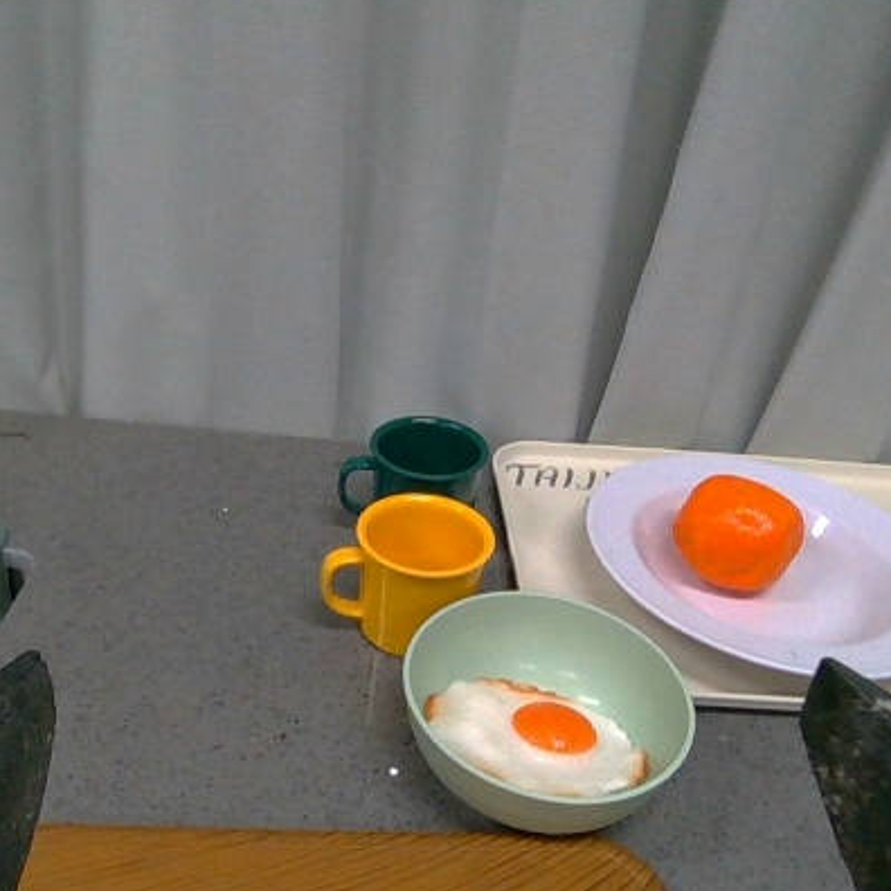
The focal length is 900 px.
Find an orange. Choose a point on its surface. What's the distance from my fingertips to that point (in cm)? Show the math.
Where the fingertips would meet: pixel (429, 684), depth ≈ 10.2 cm
Orange: pixel (739, 532), depth ≈ 54.1 cm
Ahead = object depth − fingertip depth = 54.1 − 10.2 = 43.9 cm
Right of the fingertips ≈ 23.2 cm
Down from the fingertips ≈ -1.2 cm
Distance = √(ahead² + right² + down²) = √(43.9² + 23.2² + (-1.2)²) = 49.7 cm
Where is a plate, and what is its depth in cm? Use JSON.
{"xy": [869, 619], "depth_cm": 55.8}
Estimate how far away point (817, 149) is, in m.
0.579
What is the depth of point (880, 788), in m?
0.086
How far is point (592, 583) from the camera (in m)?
0.578
